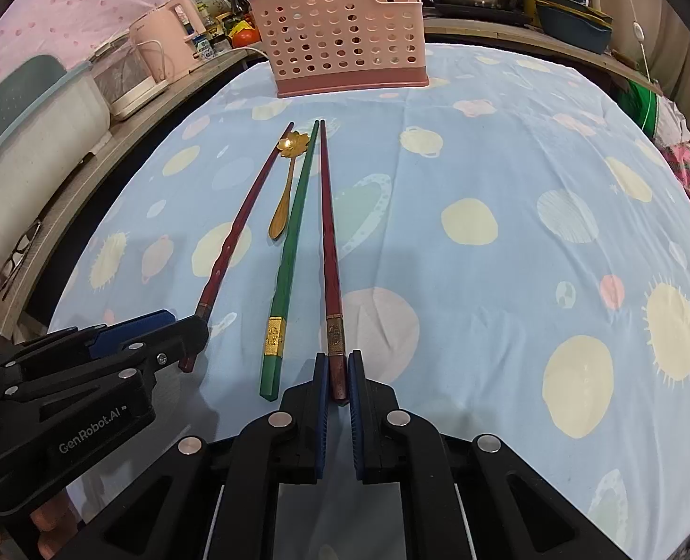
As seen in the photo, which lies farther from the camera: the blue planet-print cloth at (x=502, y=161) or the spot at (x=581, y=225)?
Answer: Looks like the blue planet-print cloth at (x=502, y=161).
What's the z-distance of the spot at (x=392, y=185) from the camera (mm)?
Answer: It's 180 mm away.
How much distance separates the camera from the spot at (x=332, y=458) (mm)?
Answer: Its depth is about 103 mm.
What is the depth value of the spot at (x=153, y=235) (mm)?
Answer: About 212 mm.
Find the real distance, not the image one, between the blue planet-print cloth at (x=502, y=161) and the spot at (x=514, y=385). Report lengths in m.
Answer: It's about 0.153 m.
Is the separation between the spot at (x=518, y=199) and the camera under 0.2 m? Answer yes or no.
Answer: Yes.
